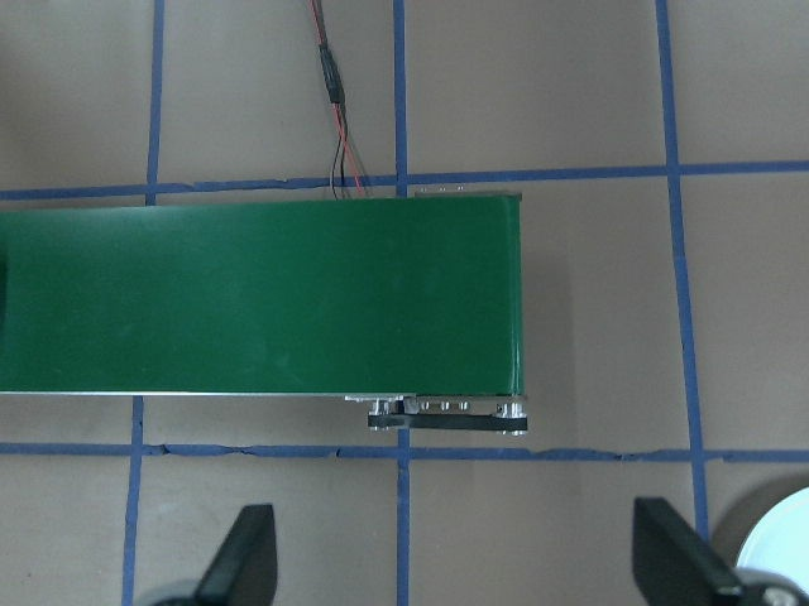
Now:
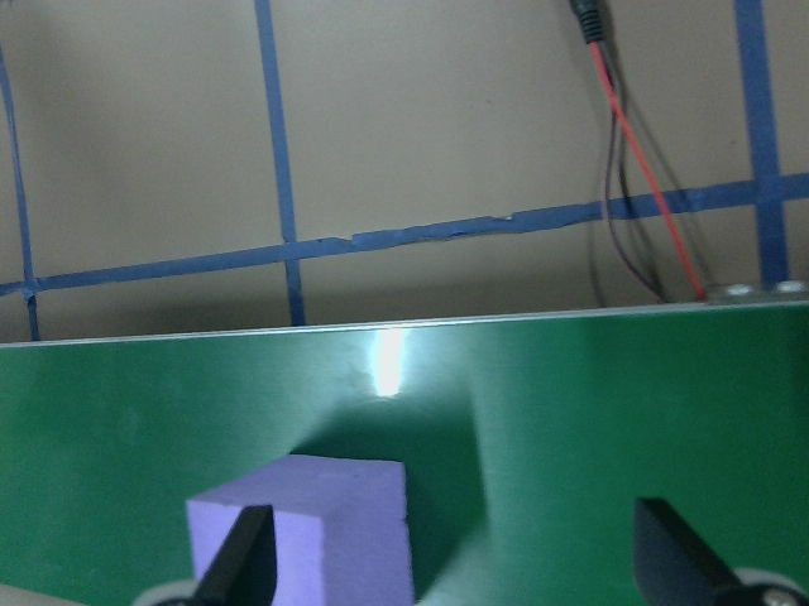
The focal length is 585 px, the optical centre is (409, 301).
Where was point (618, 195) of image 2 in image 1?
[338, 175]
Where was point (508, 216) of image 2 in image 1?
[284, 180]
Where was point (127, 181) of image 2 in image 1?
[32, 134]
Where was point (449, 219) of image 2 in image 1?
[253, 179]
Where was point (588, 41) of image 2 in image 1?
[332, 101]
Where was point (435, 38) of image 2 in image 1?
[257, 87]
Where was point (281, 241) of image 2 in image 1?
[145, 183]
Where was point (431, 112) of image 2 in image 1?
[250, 123]
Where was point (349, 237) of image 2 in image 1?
[191, 184]
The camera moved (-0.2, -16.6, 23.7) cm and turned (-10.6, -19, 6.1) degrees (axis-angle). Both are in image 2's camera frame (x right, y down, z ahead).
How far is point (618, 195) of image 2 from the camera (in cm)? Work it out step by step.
Match in image 1: (338, 175)
Lens distortion: small
With the camera's turn undone = (338, 175) rotated by (10.6, 19, -6.1) degrees = (516, 51)
Shift in y = 51 - 195 = -144 px
Pixels from centre = 51 - 301 = -250 px
Depth = (focal length × move down - pixels from centre × move ahead) / shift = (585 × (-16.6) - (-250) × 23.7) / (-144) = (-9711 - (-5925)) / (-144) = -3786 / (-144) = 26.3 cm
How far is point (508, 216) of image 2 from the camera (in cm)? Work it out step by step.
Match in image 1: (284, 180)
Lens distortion: small
With the camera's turn undone = (284, 180) rotated by (10.6, 19, -6.1) degrees = (460, 68)
Shift in y = 68 - 216 = -148 px
Pixels from centre = 68 - 301 = -233 px
Depth = (focal length × move down - pixels from centre × move ahead) / shift = (585 × (-16.6) - (-233) × 23.7) / (-148) = (-9711 - (-5522.1)) / (-148) = -4188.9 / (-148) = 28.3 cm
